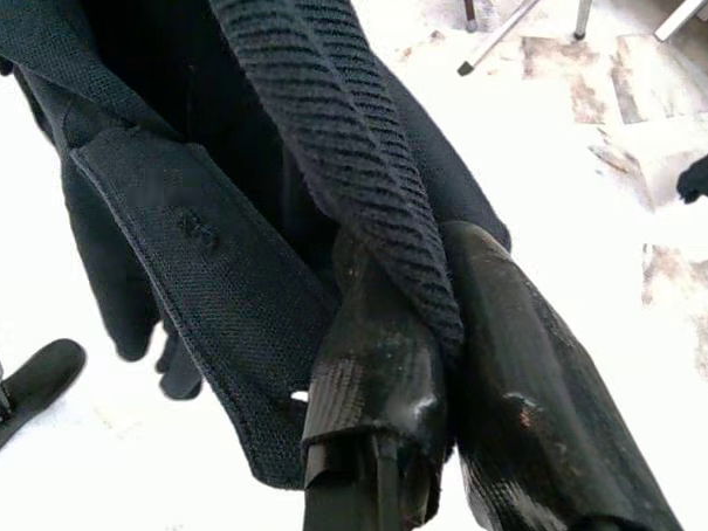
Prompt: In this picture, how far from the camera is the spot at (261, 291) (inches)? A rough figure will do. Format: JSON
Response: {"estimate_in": 4}

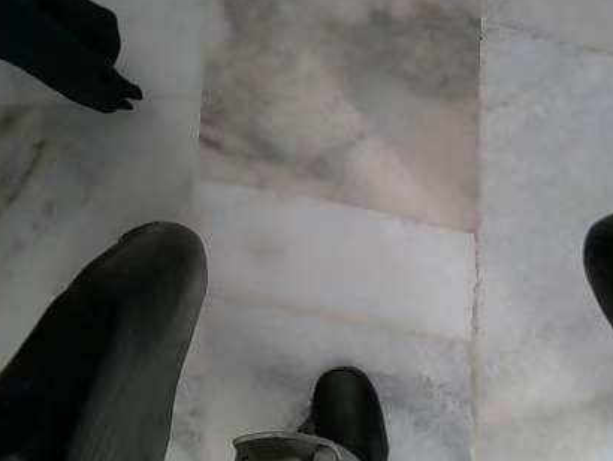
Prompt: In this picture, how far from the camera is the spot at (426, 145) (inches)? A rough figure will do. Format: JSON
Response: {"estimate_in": 26}

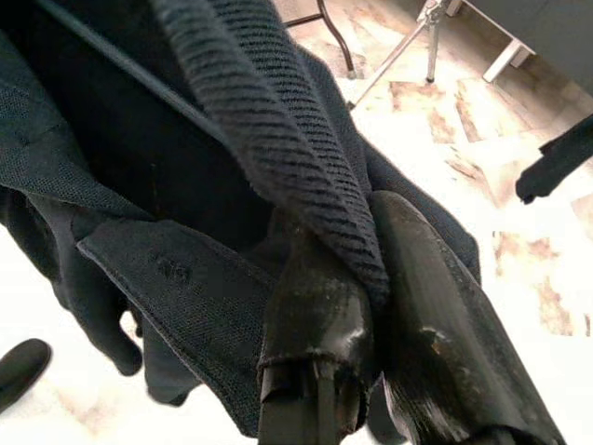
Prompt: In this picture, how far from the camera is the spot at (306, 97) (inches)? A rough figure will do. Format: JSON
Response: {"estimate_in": 3}

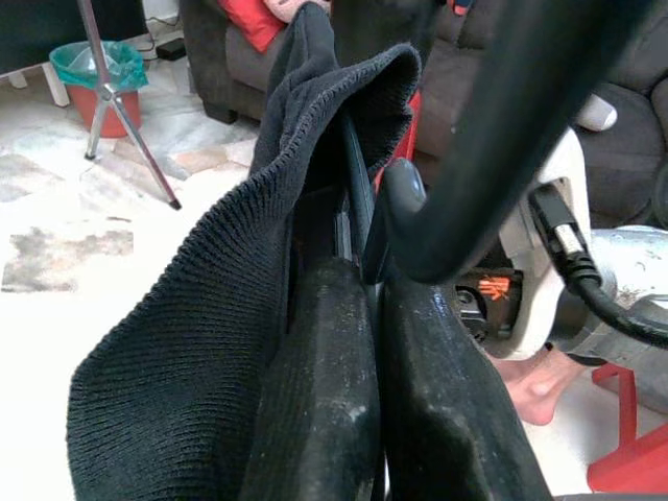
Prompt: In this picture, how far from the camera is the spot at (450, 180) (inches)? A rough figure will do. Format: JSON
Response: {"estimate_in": 2}

